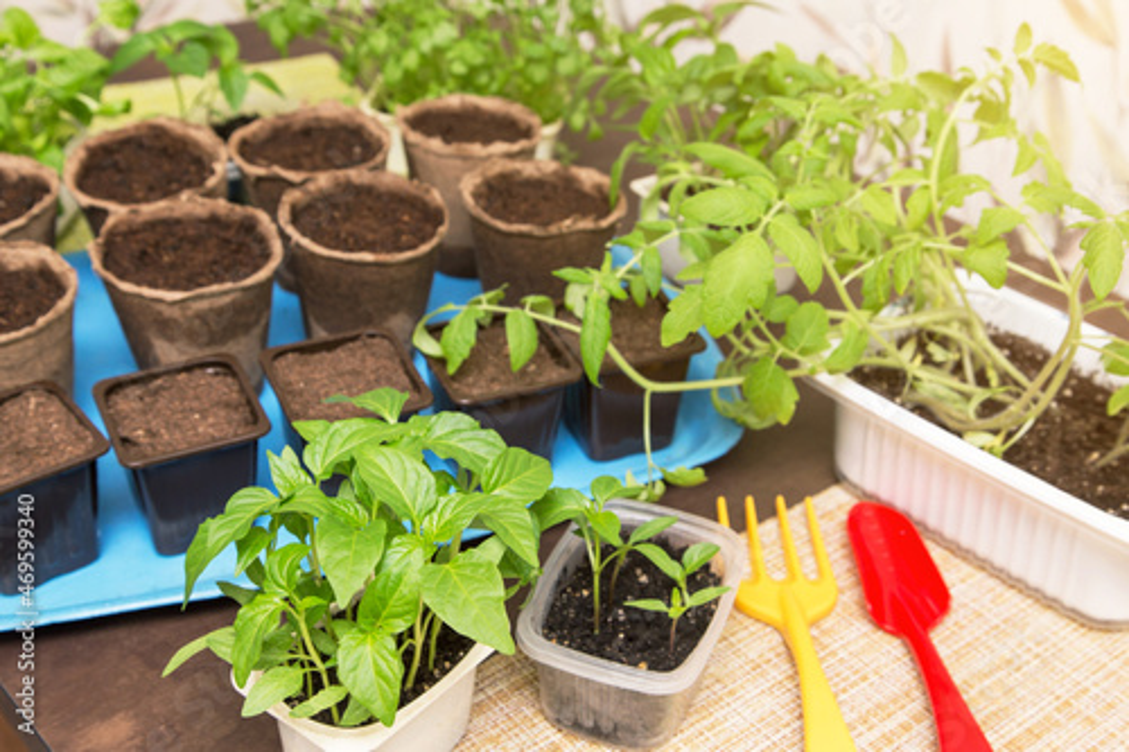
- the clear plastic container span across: 3.8 inches
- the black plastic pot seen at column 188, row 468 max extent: 3.4 inches
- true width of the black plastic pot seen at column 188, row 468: 2.4 inches
